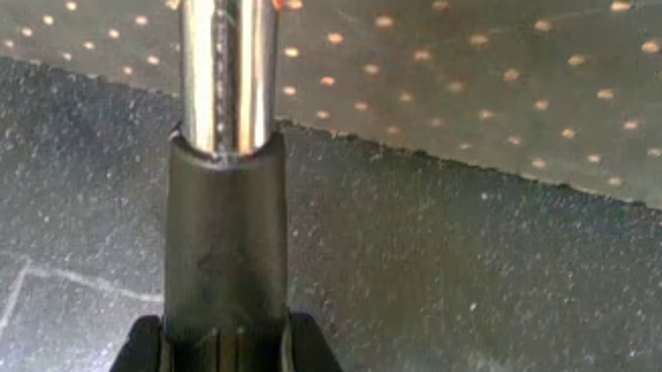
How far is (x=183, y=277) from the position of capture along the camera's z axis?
84 millimetres

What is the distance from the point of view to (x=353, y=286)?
250 mm

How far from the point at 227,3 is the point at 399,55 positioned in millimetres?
139

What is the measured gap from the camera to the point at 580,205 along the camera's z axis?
25.9 centimetres

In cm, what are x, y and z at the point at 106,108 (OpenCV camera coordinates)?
(-9.2, -3.2, 26.0)

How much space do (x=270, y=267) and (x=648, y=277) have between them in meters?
0.207

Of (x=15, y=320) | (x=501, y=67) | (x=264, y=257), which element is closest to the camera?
(x=264, y=257)

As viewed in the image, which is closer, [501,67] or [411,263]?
[501,67]

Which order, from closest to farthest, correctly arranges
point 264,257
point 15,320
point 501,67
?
point 264,257 → point 501,67 → point 15,320

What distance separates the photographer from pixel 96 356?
0.790 feet

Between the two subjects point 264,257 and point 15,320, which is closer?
point 264,257

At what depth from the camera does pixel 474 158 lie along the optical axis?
256mm

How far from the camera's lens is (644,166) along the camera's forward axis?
0.767 ft

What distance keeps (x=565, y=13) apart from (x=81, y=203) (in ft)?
0.597

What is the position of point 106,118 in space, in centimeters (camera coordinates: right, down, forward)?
(-9.1, -2.7, 25.9)

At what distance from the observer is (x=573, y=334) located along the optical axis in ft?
0.820

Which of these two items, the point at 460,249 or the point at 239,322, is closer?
the point at 239,322

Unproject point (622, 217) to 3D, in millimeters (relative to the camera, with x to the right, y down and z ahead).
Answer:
(102, 10, 259)

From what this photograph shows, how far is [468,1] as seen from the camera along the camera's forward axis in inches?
6.80

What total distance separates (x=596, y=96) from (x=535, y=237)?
70 mm

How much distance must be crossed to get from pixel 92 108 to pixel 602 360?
0.209 meters

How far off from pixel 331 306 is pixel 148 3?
0.410ft

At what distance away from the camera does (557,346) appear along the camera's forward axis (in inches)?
9.79
